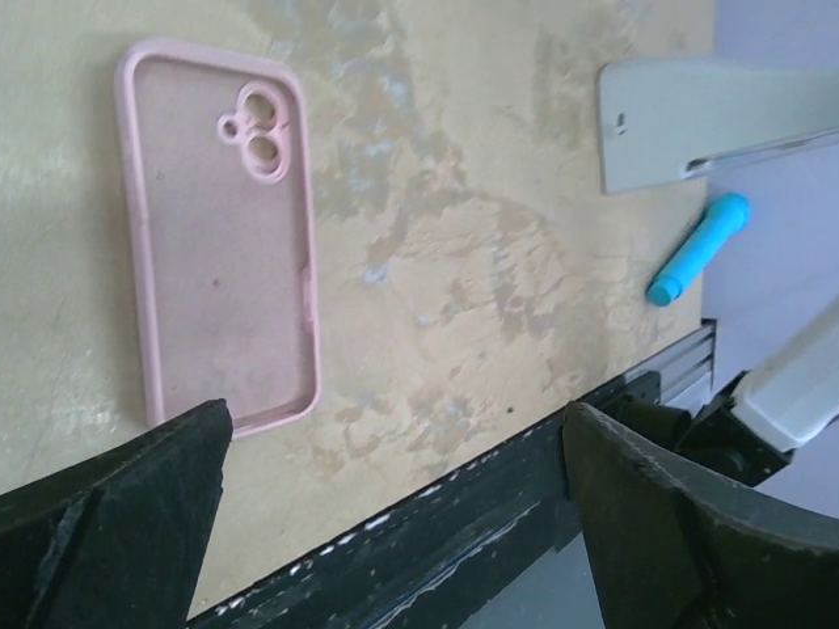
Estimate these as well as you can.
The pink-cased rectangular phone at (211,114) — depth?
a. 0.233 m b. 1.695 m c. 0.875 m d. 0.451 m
a.

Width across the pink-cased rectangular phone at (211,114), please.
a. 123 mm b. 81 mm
b.

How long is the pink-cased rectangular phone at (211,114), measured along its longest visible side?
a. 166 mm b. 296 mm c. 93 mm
a.

